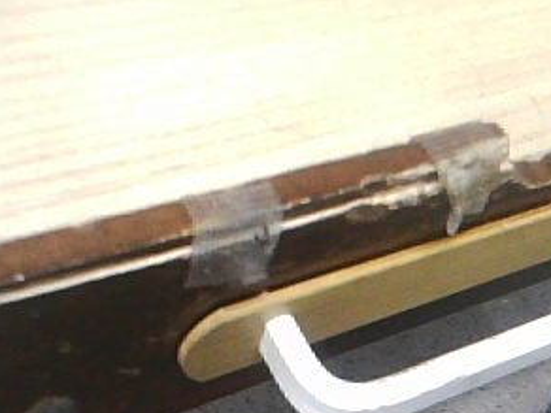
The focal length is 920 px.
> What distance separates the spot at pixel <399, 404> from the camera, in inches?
Around 8.2 in.
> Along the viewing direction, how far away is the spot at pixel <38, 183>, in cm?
Around 27.3 cm.
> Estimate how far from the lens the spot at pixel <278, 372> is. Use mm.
Around 217 mm.
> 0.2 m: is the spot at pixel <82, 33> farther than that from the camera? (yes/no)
Yes.
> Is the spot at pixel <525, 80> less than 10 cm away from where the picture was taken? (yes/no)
No.
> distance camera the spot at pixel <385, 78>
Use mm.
Around 328 mm.
